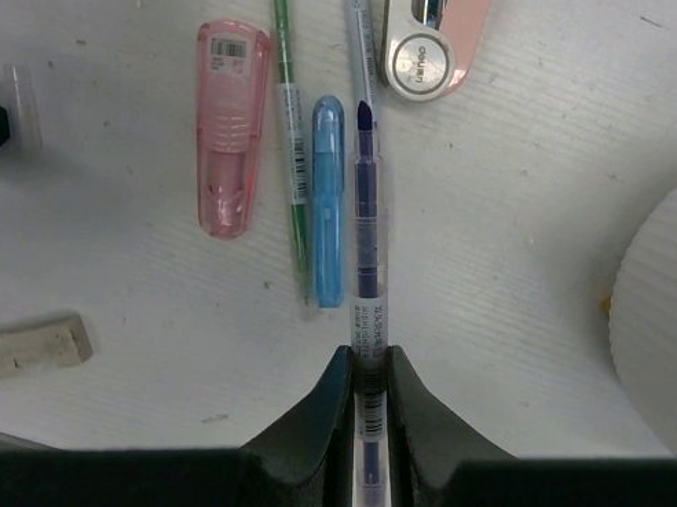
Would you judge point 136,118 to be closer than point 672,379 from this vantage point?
No

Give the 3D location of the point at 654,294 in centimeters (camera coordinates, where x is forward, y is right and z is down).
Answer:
(18.6, 11.4, 1.5)

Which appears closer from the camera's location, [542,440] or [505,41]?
[505,41]

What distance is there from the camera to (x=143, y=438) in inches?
10.44

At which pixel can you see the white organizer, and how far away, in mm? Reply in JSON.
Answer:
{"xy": [669, 287], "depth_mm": 178}

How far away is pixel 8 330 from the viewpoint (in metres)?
0.253

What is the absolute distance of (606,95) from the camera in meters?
0.222

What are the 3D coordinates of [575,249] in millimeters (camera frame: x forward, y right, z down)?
(237, 107, -2)

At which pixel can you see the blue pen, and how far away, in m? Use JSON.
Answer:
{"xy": [365, 219], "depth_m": 0.121}

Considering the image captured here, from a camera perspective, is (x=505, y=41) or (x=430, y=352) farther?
(x=430, y=352)

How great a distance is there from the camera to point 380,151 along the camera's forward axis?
231 millimetres

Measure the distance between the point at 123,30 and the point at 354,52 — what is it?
0.303ft

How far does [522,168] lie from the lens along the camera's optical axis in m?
0.230

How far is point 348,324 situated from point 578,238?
0.111m

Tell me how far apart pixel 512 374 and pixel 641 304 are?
0.249 ft

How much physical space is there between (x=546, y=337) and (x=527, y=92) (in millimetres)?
111

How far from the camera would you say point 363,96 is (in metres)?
0.222

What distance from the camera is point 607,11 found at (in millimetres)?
215

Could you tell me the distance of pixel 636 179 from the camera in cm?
22.9
